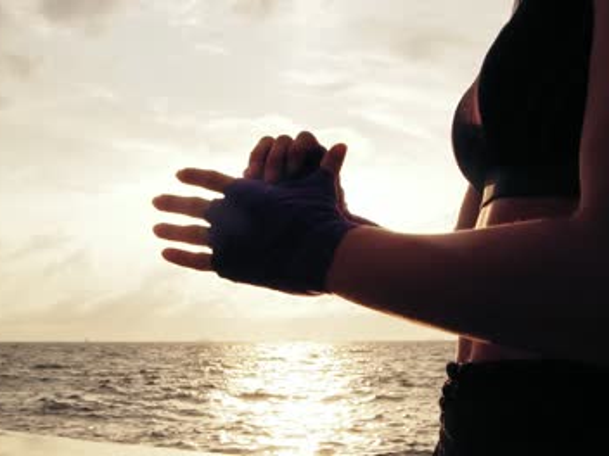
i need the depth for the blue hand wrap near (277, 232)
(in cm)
89.4 centimeters
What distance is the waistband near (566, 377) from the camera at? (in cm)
88.8 centimeters
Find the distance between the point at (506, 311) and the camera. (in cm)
82.2 centimeters
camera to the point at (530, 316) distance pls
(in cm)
82.2 centimeters
